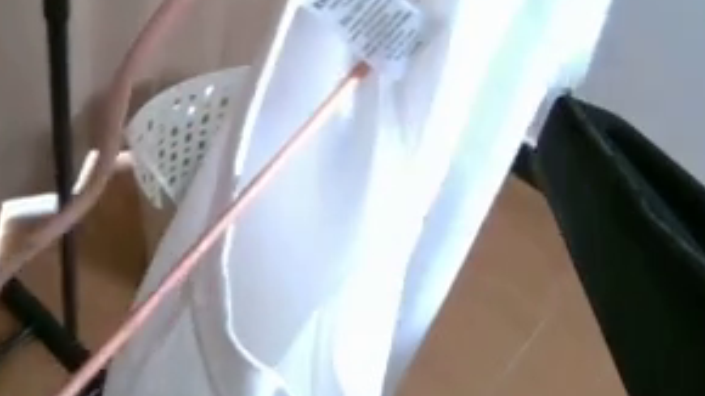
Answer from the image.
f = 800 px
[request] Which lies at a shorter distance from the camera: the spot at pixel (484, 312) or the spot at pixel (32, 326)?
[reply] The spot at pixel (32, 326).
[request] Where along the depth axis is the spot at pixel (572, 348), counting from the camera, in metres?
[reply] 1.58 m.
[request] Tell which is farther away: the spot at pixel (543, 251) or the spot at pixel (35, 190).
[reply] The spot at pixel (543, 251).
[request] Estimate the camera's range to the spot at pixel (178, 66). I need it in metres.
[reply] 1.54 m.
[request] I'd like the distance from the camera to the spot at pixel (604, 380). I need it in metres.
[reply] 1.55 m.
